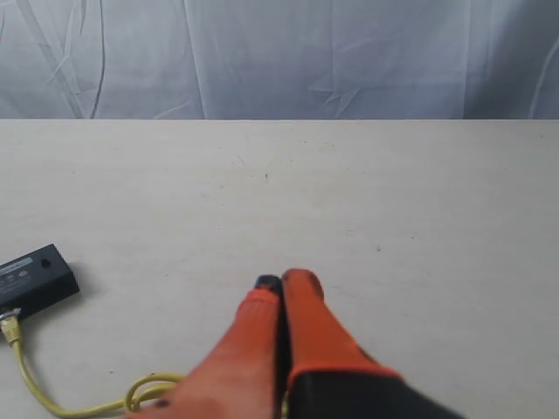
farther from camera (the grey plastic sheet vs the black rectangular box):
The grey plastic sheet.
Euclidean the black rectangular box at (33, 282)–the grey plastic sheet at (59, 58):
0.593 metres.
